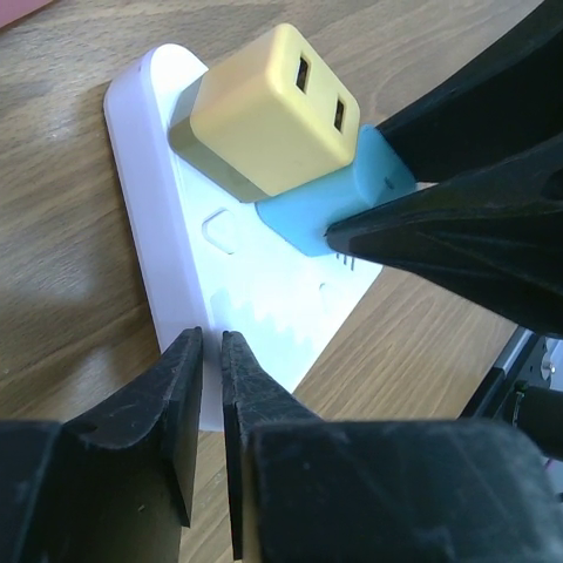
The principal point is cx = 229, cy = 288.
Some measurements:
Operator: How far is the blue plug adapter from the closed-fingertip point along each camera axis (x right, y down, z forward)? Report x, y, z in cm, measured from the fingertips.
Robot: (5.4, -5.1, -0.2)
